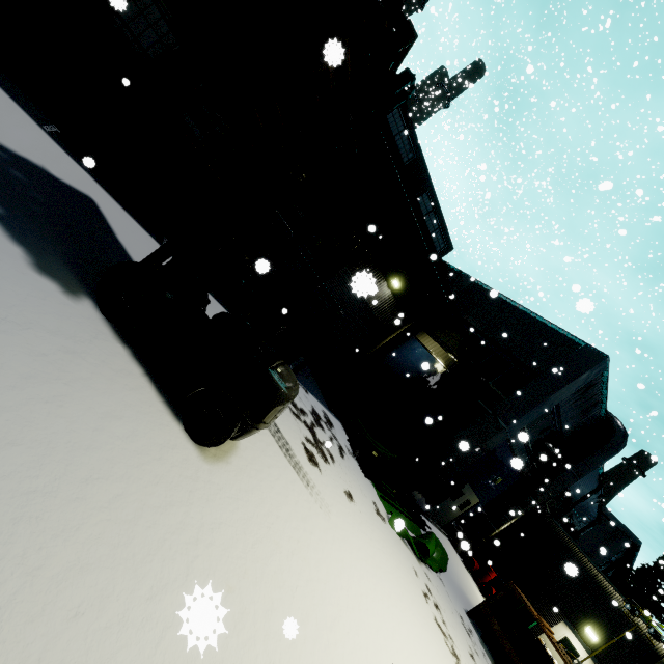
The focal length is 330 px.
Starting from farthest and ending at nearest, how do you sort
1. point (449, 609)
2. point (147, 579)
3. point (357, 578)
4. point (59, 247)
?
point (449, 609), point (357, 578), point (59, 247), point (147, 579)

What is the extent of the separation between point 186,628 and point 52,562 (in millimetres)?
1617

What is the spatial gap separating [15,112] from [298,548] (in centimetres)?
755

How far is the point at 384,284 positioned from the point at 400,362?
464 centimetres

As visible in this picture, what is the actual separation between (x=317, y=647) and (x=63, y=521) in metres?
2.86

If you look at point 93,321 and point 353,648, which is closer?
point 93,321

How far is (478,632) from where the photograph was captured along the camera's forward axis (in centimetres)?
1029

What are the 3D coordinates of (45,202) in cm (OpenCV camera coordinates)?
(-360, -162, 416)

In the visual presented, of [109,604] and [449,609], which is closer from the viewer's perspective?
[109,604]

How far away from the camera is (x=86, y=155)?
19.7 ft

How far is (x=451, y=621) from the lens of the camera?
27.5ft

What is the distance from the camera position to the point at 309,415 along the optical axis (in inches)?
352

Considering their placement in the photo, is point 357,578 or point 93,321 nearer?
point 93,321

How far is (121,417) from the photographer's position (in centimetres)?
304

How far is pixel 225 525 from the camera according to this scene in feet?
10.9

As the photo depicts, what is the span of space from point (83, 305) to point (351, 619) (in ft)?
16.4

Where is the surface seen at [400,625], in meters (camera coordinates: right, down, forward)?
(1.15, 4.90, 5.55)

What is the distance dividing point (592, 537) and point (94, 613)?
5894 cm

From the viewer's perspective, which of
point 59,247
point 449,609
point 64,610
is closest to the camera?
point 64,610

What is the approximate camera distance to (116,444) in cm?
279

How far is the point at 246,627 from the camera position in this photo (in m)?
2.78

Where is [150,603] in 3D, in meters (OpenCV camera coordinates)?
(-1.21, 1.81, 2.22)

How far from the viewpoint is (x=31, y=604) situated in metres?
1.71
